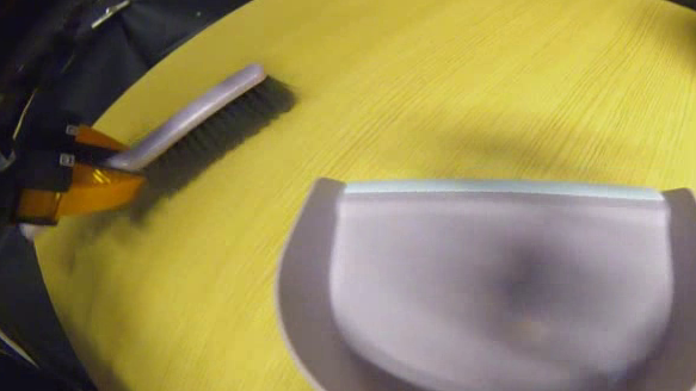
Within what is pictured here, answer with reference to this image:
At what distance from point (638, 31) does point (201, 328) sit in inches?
17.59

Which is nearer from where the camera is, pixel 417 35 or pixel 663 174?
pixel 663 174

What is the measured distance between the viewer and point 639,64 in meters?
0.23

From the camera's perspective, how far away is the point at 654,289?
113mm

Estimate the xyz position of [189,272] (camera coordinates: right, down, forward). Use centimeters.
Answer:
(-11.7, 5.0, 25.1)

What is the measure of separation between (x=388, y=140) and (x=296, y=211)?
0.08 metres

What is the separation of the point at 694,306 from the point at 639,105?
0.593 ft

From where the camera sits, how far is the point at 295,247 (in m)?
0.17

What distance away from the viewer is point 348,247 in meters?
0.18

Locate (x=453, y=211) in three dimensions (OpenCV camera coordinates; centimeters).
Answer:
(4.7, 0.8, 16.6)

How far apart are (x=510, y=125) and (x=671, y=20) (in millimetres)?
280

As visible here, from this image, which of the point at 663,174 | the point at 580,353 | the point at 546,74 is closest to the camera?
the point at 580,353

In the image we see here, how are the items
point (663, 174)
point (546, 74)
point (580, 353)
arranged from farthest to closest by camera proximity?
point (546, 74) → point (663, 174) → point (580, 353)

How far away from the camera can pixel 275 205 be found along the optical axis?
0.25 metres

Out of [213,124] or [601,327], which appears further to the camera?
[213,124]

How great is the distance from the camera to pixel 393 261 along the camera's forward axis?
169mm

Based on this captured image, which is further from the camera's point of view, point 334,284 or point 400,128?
point 400,128

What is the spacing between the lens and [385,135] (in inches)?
9.92

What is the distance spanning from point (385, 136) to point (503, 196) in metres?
0.11

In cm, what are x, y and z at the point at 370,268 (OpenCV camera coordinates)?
(1.0, 3.8, 17.2)

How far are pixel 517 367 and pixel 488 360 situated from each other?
0.01 meters

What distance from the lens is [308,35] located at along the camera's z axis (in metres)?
0.39

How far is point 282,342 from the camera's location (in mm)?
193
